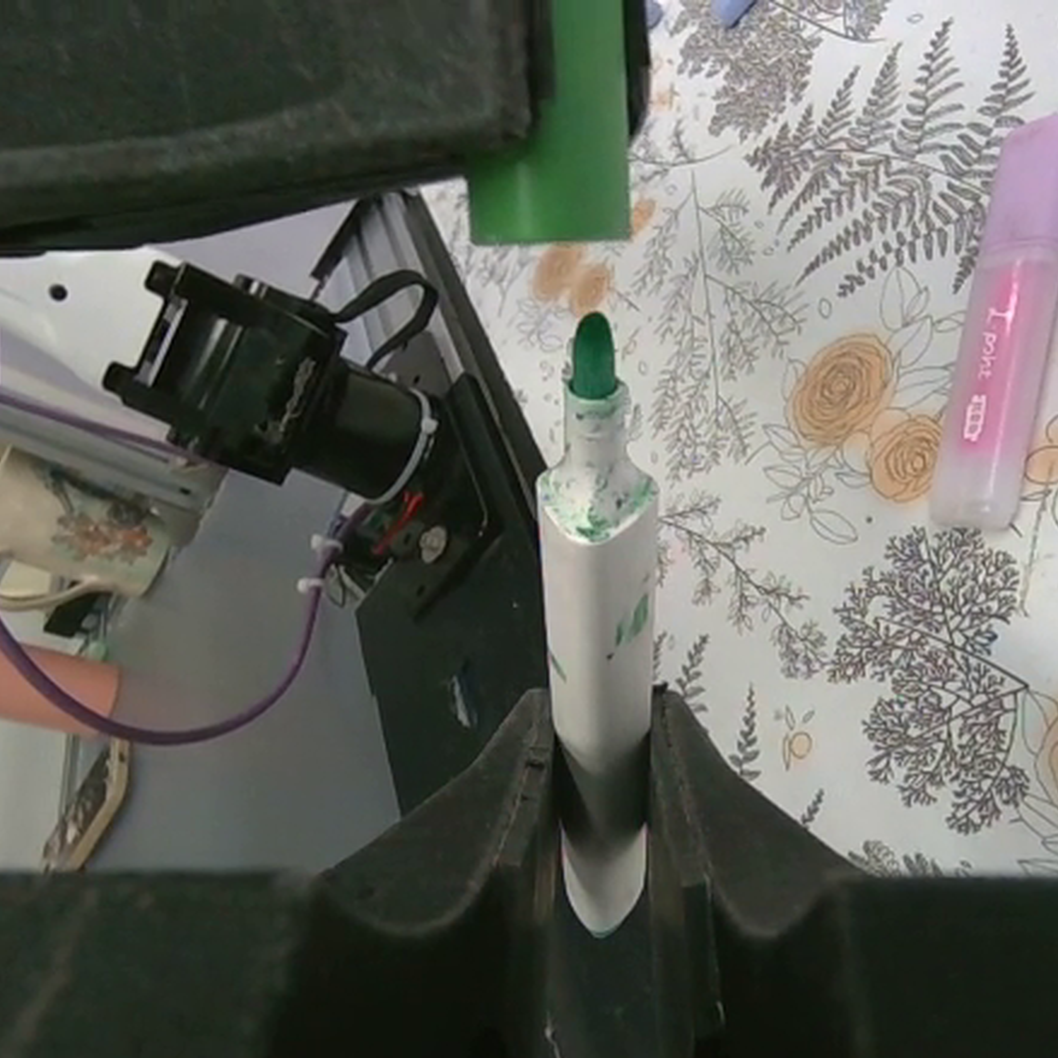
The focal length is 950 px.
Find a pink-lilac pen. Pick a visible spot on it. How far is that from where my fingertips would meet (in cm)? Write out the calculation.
Where the fingertips would meet: pixel (606, 710), depth ≈ 14.9 cm
Pink-lilac pen: pixel (1013, 300), depth ≈ 25.2 cm
Forward = object depth − fingertip depth = 25.2 − 14.9 = 10.3 cm
Right of the fingertips ≈ 10.8 cm
Down from the fingertips ≈ -9.6 cm
Total distance = √(forward² + right² + down²) = √(10.3² + 10.8² + (-9.6)²) = 17.7 cm
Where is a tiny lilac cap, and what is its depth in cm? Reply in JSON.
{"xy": [1039, 169], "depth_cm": 25.6}
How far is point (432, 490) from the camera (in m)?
0.481
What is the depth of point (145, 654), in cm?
77.8
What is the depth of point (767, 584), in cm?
30.4
